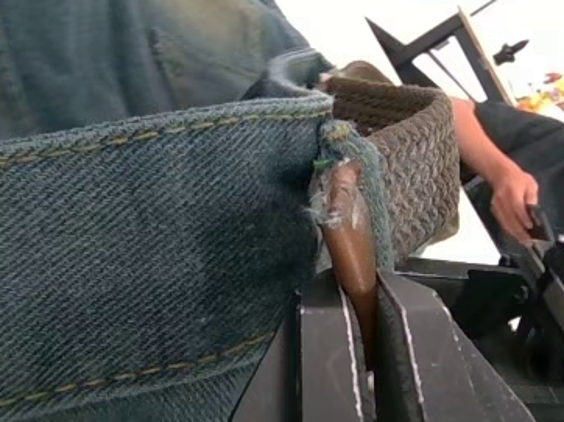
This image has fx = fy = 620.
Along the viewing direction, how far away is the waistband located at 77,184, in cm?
Roughly 10cm from the viewpoint.
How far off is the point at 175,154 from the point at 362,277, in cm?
The distance is about 4cm.
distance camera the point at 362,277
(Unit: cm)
Approximately 9cm.
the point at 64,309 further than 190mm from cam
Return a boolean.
False
